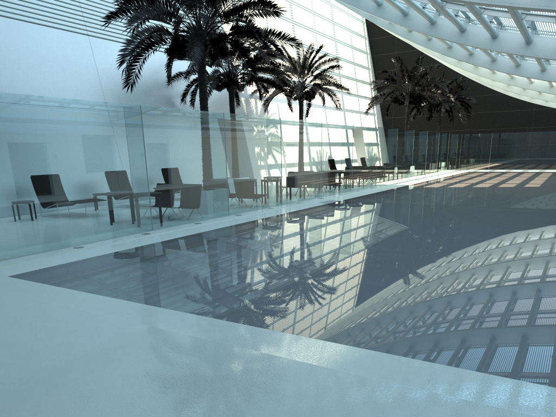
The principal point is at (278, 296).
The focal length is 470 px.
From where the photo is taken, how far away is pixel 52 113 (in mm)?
8341

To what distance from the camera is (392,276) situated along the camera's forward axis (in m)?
6.57

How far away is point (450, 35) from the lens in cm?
1441

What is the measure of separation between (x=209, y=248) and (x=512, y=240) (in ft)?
18.7

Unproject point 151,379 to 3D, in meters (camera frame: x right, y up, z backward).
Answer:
(-0.97, -0.63, -3.61)

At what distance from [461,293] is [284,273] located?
7.93 feet

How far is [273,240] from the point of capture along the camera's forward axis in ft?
30.9

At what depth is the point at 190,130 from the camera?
446 inches

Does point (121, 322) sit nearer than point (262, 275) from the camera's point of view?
Yes

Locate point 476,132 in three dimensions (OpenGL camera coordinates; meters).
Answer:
(15.46, 12.81, -36.89)

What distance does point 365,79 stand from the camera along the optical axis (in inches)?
1491

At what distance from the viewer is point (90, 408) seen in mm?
3220

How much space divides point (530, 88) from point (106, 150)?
75.1 feet

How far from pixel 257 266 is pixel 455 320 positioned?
3.36 m

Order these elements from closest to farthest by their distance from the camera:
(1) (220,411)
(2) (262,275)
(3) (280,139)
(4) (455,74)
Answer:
(1) (220,411), (2) (262,275), (3) (280,139), (4) (455,74)

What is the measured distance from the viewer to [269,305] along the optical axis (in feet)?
17.9

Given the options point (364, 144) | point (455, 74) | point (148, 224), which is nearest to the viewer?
point (148, 224)

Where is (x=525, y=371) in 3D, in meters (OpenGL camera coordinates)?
(1.94, -0.59, -3.72)

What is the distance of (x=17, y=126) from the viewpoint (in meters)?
7.84

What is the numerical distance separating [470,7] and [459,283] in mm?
8080

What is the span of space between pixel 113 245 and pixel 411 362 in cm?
696

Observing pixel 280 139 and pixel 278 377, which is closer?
pixel 278 377

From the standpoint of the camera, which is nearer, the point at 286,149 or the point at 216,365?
the point at 216,365
